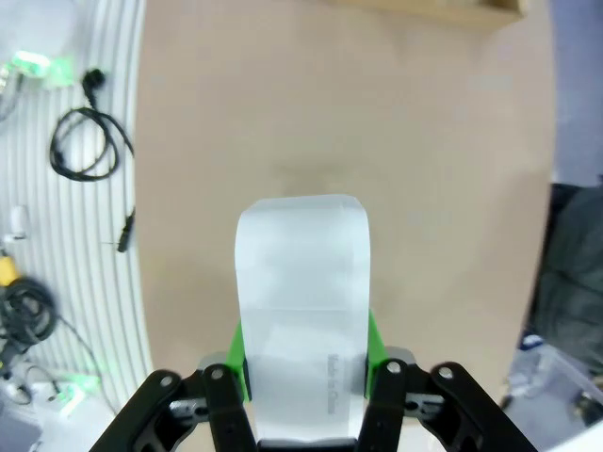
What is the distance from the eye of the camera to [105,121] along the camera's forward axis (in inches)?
19.45

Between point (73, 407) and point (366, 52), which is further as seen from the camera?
point (73, 407)

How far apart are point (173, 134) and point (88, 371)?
0.560 metres

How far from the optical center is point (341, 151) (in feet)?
1.332

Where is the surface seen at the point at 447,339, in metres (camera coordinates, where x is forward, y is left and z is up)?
(0.477, -0.221, -0.162)

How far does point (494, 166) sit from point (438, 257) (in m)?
0.151

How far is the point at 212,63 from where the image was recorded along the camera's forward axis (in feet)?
1.223

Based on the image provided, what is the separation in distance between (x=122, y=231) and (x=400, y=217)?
441 mm

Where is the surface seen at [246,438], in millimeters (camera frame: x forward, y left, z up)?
(77, 14, -53)

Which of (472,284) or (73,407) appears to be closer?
(472,284)

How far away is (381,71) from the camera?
385 mm

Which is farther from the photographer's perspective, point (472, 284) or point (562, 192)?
point (562, 192)

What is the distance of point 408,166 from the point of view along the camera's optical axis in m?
0.415

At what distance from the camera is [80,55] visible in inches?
18.30

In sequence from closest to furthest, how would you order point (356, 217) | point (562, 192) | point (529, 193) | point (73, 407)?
point (356, 217) < point (529, 193) < point (73, 407) < point (562, 192)

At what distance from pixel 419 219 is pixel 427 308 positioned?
5.14 inches

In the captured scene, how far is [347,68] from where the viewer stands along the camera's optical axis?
0.383 metres

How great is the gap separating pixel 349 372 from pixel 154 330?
412 millimetres

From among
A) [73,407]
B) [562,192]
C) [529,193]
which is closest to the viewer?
[529,193]

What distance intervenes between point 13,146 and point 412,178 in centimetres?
72.1

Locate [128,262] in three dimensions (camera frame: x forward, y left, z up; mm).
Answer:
(557, 307, -51)

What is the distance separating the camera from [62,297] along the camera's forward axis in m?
0.566

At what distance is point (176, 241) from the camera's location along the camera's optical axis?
1.378 feet
